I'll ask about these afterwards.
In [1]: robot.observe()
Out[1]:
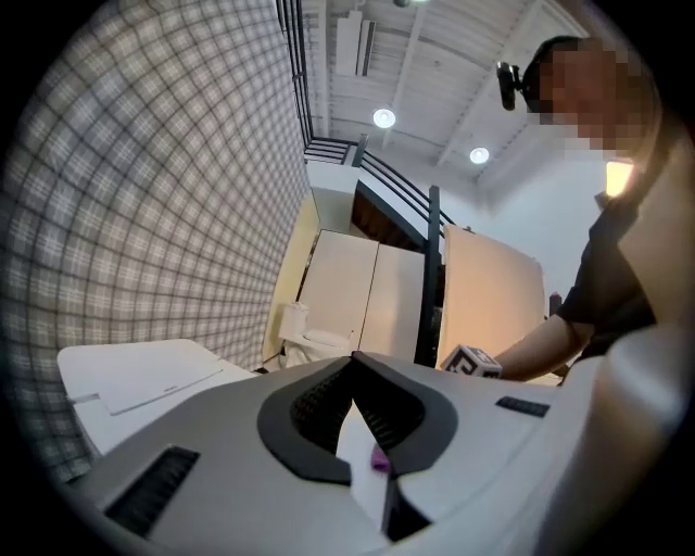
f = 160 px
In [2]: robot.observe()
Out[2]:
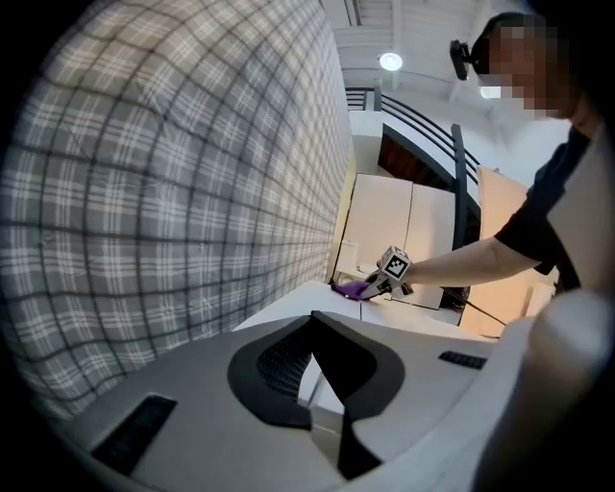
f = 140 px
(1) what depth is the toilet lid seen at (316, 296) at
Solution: 0.4 meters
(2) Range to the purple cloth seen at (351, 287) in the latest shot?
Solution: 0.5 meters
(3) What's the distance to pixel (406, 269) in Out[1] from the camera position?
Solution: 2.3 meters
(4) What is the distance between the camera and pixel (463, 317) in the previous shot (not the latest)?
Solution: 1.4 meters
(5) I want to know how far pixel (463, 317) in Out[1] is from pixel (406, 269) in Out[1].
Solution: 1.1 meters
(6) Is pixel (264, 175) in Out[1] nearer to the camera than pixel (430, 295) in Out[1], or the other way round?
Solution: pixel (264, 175) in Out[1]
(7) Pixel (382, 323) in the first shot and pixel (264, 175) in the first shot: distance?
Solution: 1.9 meters
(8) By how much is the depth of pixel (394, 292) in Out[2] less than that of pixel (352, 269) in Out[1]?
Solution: 1.8 meters
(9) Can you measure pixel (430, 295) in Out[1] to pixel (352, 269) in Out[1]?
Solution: 1.2 meters
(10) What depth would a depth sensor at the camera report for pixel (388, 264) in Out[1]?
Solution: 2.3 meters
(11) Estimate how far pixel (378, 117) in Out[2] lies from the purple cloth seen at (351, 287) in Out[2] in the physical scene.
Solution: 3.0 meters
